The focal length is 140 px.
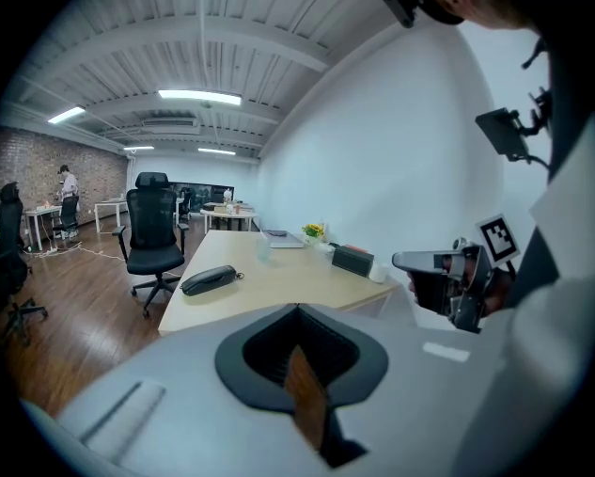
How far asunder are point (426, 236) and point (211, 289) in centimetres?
93.4

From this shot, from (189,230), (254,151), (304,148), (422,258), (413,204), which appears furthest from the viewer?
(254,151)

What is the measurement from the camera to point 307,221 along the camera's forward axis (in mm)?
1606

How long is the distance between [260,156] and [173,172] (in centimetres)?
292.8

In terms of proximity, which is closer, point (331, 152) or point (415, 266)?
point (415, 266)

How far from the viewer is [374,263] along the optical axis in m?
0.654

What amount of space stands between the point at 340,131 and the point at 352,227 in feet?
3.004

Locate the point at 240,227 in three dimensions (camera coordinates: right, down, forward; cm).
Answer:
(-106.7, -21.0, 252.9)

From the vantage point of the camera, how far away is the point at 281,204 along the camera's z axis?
240.3cm

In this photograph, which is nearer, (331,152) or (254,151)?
(331,152)

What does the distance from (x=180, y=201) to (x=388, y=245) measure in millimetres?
4467

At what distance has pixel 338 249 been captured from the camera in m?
0.772

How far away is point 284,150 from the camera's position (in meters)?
2.417

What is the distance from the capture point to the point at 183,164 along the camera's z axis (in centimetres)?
350.2

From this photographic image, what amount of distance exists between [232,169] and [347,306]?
17.350 feet

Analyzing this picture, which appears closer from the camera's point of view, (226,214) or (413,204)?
(413,204)

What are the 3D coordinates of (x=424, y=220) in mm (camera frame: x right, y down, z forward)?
(620, -87, 556)

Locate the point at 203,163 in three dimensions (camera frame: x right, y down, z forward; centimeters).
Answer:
(-307.1, -246.2, 382.2)

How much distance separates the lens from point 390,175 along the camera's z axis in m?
0.720

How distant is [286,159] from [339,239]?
6.246 feet

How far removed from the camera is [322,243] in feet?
3.353

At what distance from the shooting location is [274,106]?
2.260 meters

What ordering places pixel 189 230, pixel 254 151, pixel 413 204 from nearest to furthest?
pixel 413 204 < pixel 189 230 < pixel 254 151
